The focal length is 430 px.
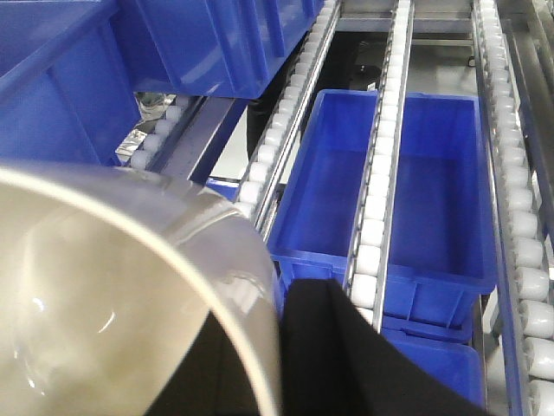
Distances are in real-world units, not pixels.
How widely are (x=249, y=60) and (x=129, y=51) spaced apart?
0.165 m

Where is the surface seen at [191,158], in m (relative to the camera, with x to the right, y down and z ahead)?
(-0.107, -0.045, 0.532)

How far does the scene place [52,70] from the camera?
1.499ft

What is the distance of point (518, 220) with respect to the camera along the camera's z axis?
45.0 centimetres

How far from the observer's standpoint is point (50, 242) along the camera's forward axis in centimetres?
14.4

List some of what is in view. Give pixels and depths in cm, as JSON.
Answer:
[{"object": "white bin", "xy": [113, 287], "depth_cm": 15.5}]

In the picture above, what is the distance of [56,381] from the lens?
15.0 centimetres

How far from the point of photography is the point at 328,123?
1048 millimetres

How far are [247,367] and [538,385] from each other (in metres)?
0.353

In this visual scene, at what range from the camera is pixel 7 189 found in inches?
4.83

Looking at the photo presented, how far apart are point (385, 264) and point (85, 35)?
414 millimetres

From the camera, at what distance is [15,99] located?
16.43 inches

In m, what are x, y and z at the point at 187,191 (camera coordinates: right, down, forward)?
(-0.024, -0.001, 0.116)

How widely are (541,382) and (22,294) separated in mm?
365

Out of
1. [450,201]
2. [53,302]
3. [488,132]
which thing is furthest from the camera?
[450,201]

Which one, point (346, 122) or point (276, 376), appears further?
point (346, 122)

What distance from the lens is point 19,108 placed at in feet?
1.391

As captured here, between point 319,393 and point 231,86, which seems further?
point 231,86
